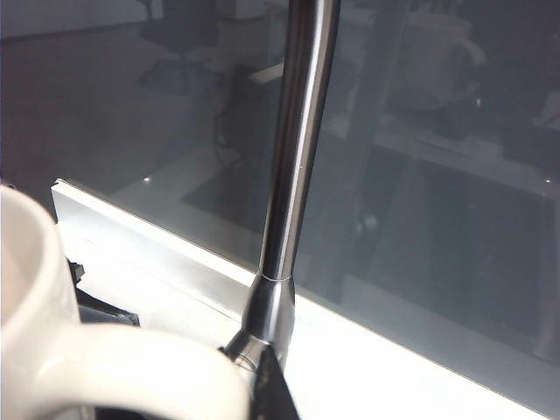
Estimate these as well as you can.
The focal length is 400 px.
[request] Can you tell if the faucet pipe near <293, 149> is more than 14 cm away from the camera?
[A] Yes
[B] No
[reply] A
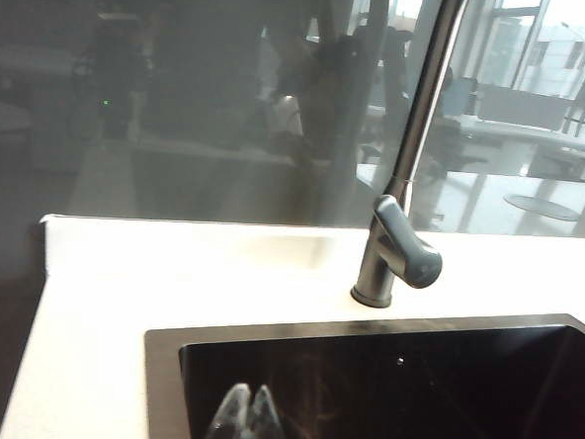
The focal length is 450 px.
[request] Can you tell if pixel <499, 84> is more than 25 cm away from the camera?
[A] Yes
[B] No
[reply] A
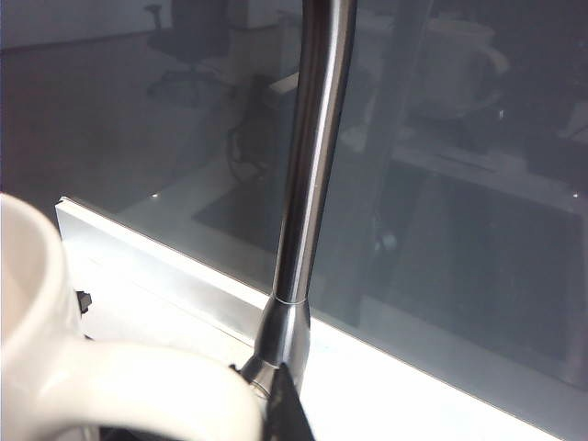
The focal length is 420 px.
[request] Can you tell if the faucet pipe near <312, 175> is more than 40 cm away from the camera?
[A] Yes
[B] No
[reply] B
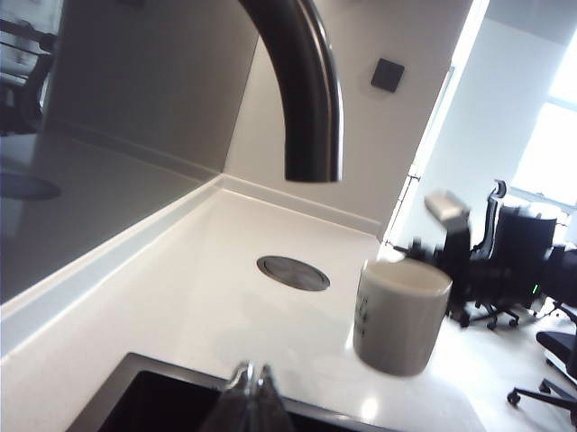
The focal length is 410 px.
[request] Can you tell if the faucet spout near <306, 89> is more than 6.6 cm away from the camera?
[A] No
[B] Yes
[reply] B
